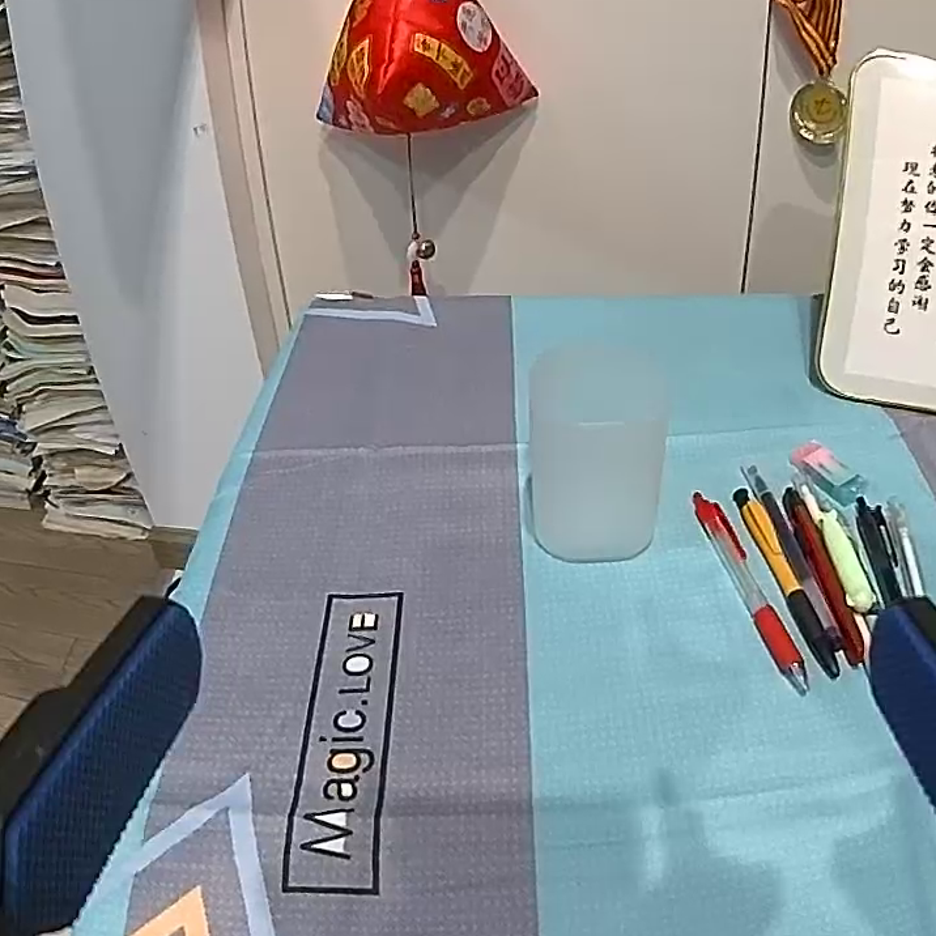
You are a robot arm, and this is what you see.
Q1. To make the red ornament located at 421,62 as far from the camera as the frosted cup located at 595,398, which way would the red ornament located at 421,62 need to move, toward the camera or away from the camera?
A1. toward the camera

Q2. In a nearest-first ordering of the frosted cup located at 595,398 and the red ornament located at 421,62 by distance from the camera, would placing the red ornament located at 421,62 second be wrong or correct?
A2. correct

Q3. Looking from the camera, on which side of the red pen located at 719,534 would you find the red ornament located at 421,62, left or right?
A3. left

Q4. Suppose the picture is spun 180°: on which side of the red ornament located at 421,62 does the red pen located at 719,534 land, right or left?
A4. left

